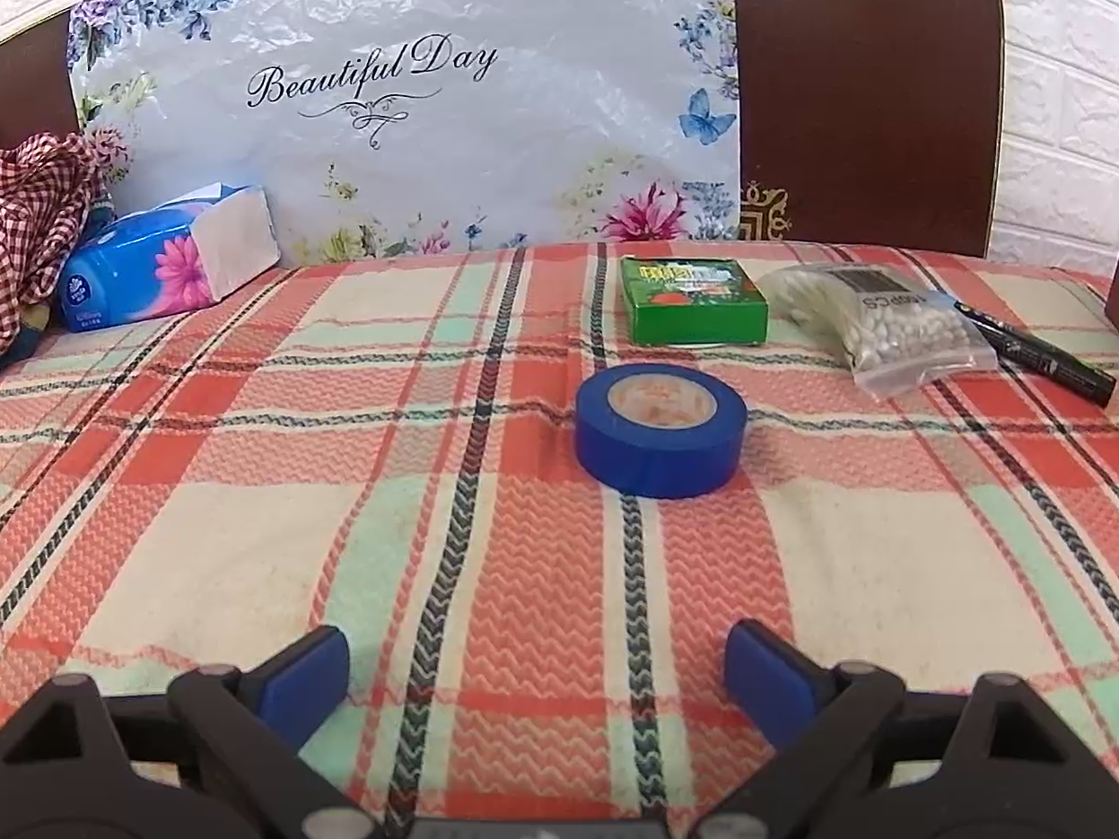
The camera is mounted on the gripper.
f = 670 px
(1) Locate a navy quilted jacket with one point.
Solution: no navy quilted jacket in this image
(2) Point to a red checked cloth.
Solution: (1, 244)
(3) Give the pixel coordinates of a black marker.
Solution: (1037, 352)
